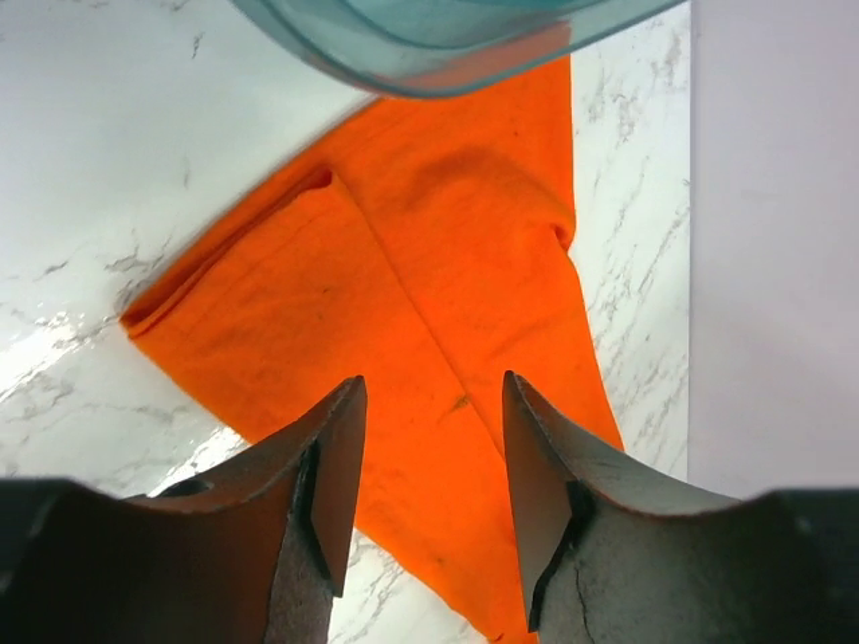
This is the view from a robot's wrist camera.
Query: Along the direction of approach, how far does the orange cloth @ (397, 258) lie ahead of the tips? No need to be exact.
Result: It's 5 in.
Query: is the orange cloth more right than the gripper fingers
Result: No.
